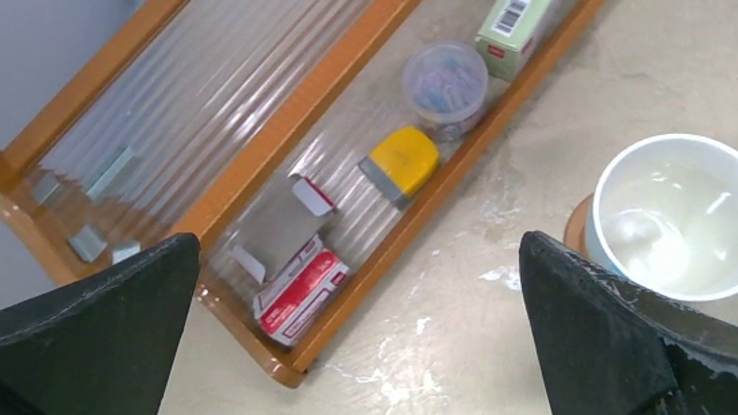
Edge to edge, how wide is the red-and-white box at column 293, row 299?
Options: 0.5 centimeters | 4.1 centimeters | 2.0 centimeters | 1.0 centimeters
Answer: 4.1 centimeters
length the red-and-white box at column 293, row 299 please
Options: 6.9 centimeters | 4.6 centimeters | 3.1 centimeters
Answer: 6.9 centimeters
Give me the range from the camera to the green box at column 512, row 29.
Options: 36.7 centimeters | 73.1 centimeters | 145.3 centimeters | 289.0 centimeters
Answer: 36.7 centimeters
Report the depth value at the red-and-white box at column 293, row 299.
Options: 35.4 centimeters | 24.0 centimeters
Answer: 35.4 centimeters
